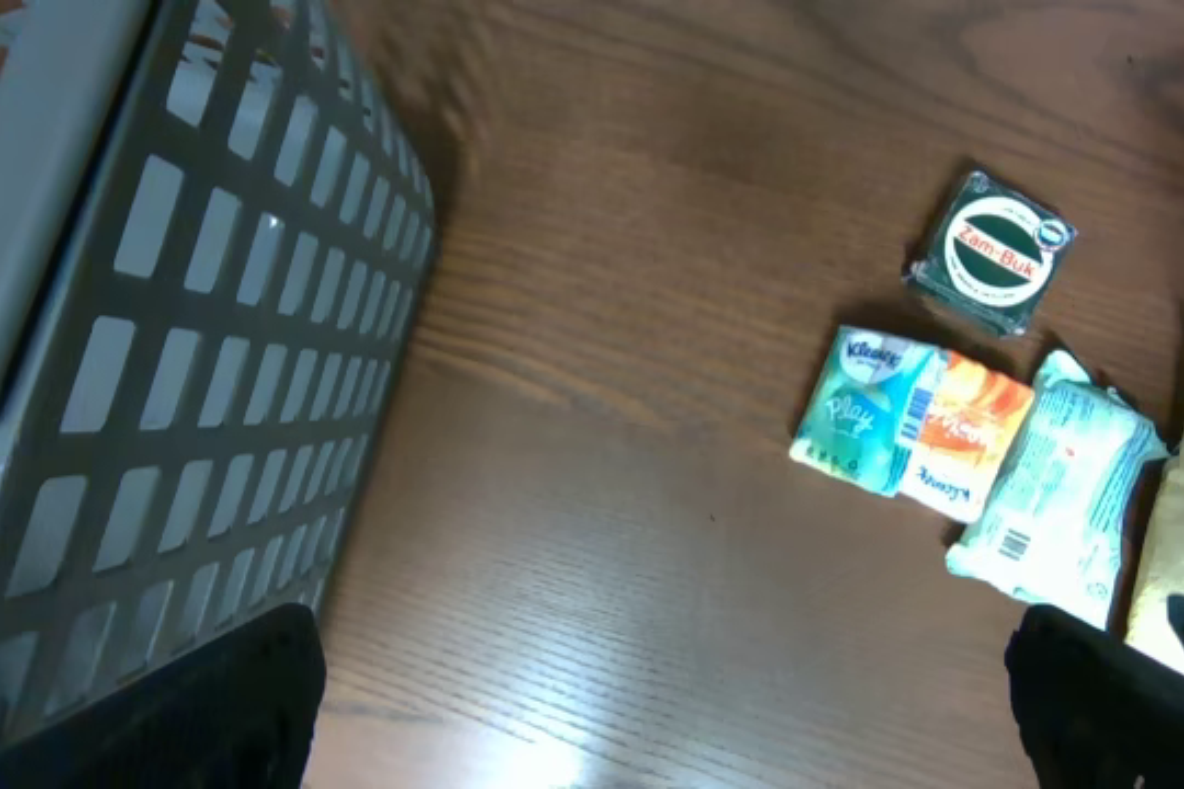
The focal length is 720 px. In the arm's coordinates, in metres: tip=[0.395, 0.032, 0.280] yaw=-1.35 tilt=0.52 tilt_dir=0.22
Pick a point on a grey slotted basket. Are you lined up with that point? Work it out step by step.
Grey slotted basket: at (167, 470)
Where the gripper would land: (656, 493)
Offset right in the image ≈ -0.133 m
Offset up in the image ≈ 0.019 m
Image right, in the arm's axes = (cos(yaw), sin(yaw)) = (cos(-1.35), sin(-1.35)) = (0.219, -0.976)
Image up, in the arm's axes = (-sin(yaw), cos(yaw)) = (0.976, 0.219)
Move = offset right * image right + offset up * image up = -0.133 * (0.219, -0.976) + 0.019 * (0.976, 0.219) = (-0.011, 0.134) m
New position = tip + move = (0.395, 0.032) + (-0.011, 0.134) = (0.384, 0.166) m
Length of the move = sqrt((-0.011)^2 + 0.134^2) = 0.134 m
Lined up (within 0.02 m)? 0.134 >= 0.02, so no
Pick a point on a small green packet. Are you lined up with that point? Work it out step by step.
Small green packet: at (1000, 239)
Where the gripper would land: (656, 493)
Offset right in the image ≈ 0.174 m
Offset up in the image ≈ 0.130 m
Image right, in the arm's axes = (cos(yaw), sin(yaw)) = (cos(-1.35), sin(-1.35)) = (0.219, -0.976)
Image up, in the arm's axes = (-sin(yaw), cos(yaw)) = (0.976, 0.219)
Move = offset right * image right + offset up * image up = 0.174 * (0.219, -0.976) + 0.130 * (0.976, 0.219) = (0.165, -0.141) m
New position = tip + move = (0.395, 0.032) + (0.165, -0.141) = (0.560, -0.109) m
Length of the move = sqrt(0.165^2 + (-0.141)^2) = 0.217 m
Lined up (within 0.02 m)? 0.217 >= 0.02, so no
